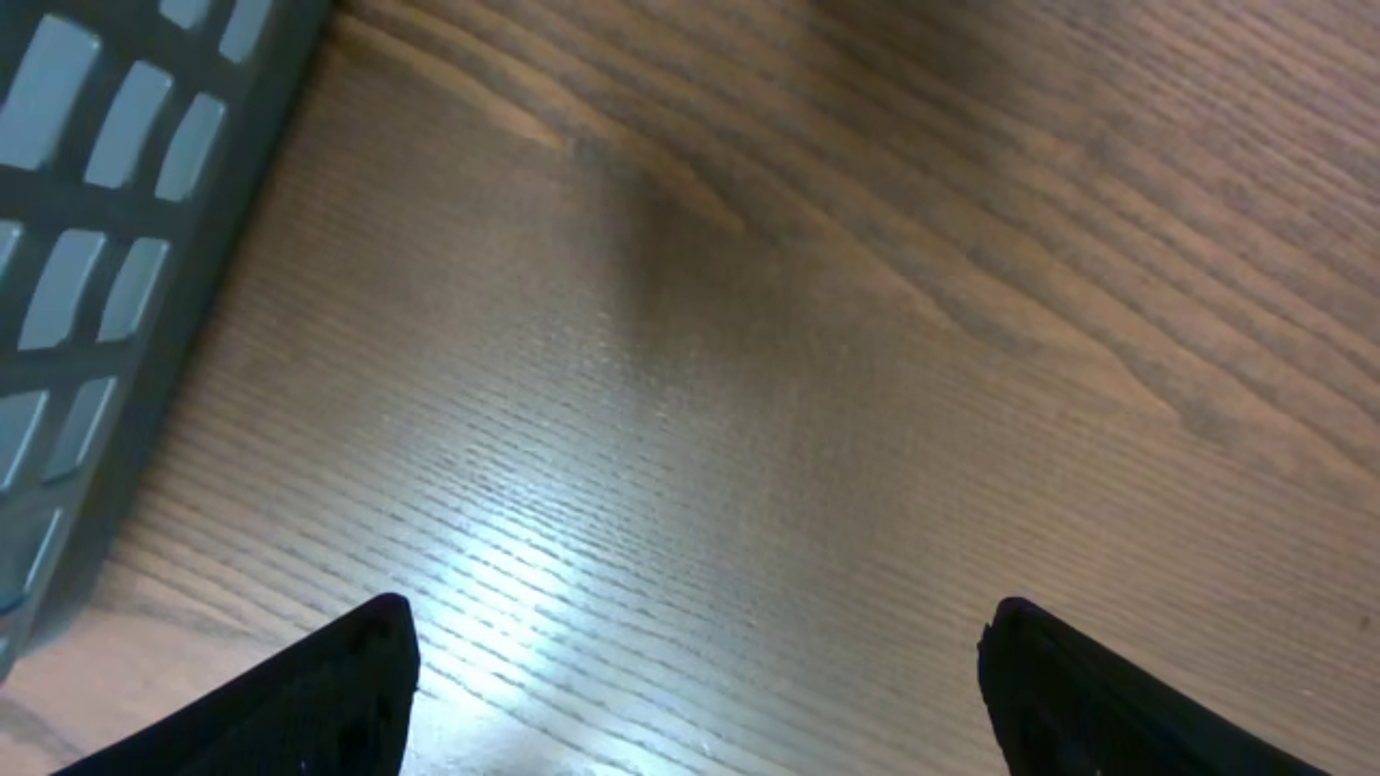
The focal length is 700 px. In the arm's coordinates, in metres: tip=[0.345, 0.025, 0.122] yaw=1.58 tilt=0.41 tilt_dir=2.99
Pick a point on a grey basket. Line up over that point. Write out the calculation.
Grey basket: at (145, 82)
Spot straight below the gripper: (663, 469)
Error right in the picture ≈ -0.107 m
Error up in the picture ≈ 0.091 m
Picture right, in the arm's axes = (cos(yaw), sin(yaw)) = (cos(1.58), sin(1.58)) = (-0.009, 1.000)
Picture up, in the arm's axes = (-sin(yaw), cos(yaw)) = (-1.000, -0.009)
Move = error right × picture right + error up × picture up = -0.107 × (-0.009, 1.000) + 0.091 × (-1.000, -0.009) = (-0.090, -0.108) m
Goal = tip + move = (0.345, 0.025) + (-0.090, -0.108) = (0.255, -0.083) m
Distance to move = √((-0.090)² + (-0.108)²) = 0.141 m
Lined up already (within 0.02 m)? 0.141 ≥ 0.02, so no
